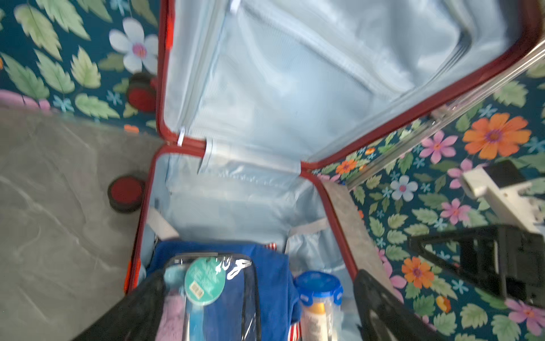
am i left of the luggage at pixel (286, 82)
Yes
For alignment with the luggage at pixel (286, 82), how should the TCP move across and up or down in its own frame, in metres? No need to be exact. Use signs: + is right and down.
(0.04, -0.07)
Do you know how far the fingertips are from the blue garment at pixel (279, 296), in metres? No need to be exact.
0.27
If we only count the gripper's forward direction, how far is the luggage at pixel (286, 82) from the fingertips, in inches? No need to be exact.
10
